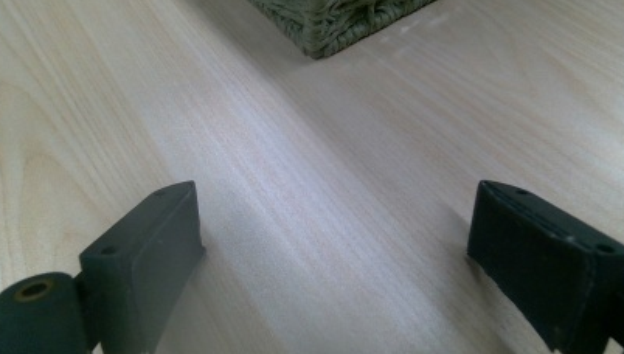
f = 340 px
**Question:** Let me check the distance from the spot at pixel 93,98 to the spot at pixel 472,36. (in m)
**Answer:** About 0.176m.

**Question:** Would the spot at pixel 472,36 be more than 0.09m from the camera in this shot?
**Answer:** Yes.

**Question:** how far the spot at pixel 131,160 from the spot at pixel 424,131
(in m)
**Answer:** About 0.115m.

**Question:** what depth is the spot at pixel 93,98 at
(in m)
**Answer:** About 0.146m.

